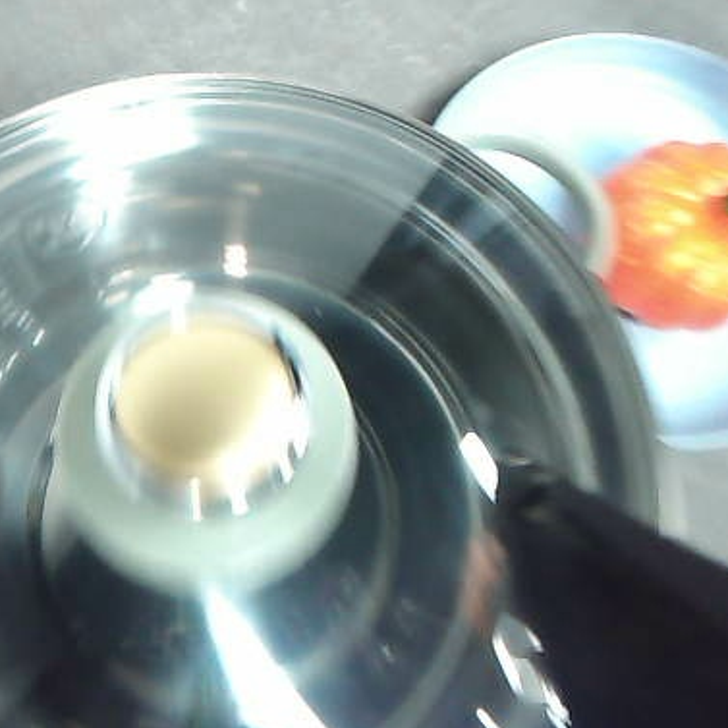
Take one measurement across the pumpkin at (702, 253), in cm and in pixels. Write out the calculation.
Real size ≈ 7.8 cm
Opposite edges: (702, 143), (702, 327)
Size in pixels = 327 - 143 = 184 px
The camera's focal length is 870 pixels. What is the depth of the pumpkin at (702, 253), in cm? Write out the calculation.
Distance = focal length * real size / size in pixels = 870 * 7.8 / 184 = 36.9 cm
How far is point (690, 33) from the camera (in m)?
0.458
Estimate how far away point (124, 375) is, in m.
0.186
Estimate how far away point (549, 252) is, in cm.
26.0
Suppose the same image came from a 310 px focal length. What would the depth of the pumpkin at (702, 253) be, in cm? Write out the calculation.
Distance = focal length * real size / size in pixels = 310 * 7.8 / 184 = 13.1 cm
